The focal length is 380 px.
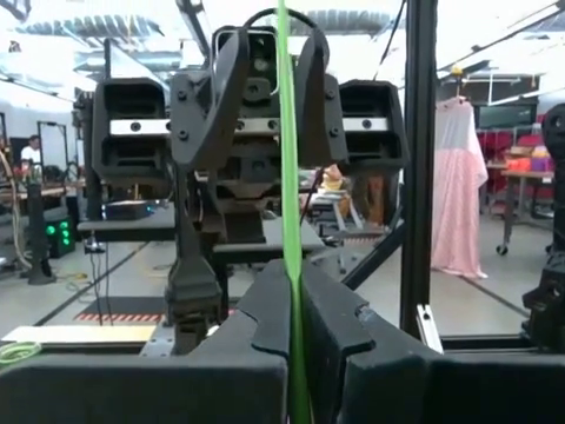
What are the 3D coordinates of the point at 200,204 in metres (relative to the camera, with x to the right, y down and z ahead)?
(-0.074, -0.007, 0.340)

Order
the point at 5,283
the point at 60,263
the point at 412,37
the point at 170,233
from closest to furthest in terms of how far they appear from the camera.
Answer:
1. the point at 412,37
2. the point at 170,233
3. the point at 5,283
4. the point at 60,263

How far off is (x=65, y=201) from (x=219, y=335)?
5.13 m

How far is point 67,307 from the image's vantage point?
2974 mm

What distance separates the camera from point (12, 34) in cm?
447.9

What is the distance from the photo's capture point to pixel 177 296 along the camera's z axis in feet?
1.86

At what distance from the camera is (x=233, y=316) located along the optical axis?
7.1cm

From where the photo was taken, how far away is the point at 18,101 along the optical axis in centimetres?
481.5

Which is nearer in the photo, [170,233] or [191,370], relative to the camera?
[191,370]

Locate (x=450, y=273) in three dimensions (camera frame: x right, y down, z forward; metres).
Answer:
(1.656, 0.615, 3.885)

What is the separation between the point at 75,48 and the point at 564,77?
6399 millimetres

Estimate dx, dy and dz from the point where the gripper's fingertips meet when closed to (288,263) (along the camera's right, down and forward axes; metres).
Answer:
(-0.001, -0.007, -0.010)

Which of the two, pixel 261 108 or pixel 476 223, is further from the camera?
pixel 476 223

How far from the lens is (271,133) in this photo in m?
0.23

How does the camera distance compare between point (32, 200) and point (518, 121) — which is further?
point (518, 121)

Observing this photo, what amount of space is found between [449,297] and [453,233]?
0.77 meters

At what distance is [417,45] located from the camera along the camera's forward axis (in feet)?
1.84

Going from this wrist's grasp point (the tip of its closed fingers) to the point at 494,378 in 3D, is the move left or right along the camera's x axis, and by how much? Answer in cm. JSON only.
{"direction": "right", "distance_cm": 1.6}

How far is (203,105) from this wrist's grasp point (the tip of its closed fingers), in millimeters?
136

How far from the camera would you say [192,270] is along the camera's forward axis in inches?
22.77

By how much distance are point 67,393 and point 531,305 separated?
78.6cm

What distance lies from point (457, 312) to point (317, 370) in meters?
3.25

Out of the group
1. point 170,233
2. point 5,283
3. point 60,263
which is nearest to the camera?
point 170,233

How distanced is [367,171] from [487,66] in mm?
6020

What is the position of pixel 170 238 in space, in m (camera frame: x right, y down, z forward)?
(-0.355, 0.083, 1.180)

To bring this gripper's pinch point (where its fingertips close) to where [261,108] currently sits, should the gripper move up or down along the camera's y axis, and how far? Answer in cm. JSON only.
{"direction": "up", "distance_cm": 8.3}

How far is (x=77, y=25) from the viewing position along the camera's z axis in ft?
13.60
